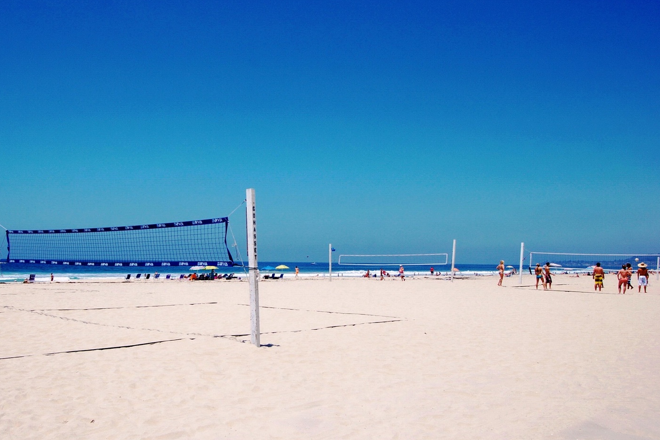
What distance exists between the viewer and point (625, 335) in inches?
268

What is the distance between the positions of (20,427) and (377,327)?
5.23 meters

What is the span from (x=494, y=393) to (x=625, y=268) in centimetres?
1561

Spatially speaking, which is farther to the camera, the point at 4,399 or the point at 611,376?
the point at 611,376

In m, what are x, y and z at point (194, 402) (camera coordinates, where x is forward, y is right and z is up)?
(3.58, -1.12, -1.51)

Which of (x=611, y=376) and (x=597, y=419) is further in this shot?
(x=611, y=376)

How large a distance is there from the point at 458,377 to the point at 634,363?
7.42 feet

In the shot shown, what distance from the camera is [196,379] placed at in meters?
4.21

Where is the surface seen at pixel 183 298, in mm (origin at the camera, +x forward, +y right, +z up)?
(12538, -4221, -2282)

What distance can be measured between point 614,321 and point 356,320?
4.85m

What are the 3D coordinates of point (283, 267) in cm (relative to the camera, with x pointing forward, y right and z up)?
(4635, -497, -504)

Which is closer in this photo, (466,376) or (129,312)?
(466,376)

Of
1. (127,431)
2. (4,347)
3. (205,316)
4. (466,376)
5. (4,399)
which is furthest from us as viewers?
(205,316)

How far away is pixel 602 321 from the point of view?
8.33m

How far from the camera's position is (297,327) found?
7.22 meters

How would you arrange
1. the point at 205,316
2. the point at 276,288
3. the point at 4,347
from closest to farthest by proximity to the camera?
the point at 4,347 → the point at 205,316 → the point at 276,288

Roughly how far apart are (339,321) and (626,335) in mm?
4489

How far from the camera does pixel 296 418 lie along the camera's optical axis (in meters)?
3.29

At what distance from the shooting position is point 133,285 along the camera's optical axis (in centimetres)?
2092

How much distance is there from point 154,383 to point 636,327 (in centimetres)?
772

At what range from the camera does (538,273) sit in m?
18.6

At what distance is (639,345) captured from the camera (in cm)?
603

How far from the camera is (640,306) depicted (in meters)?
11.1
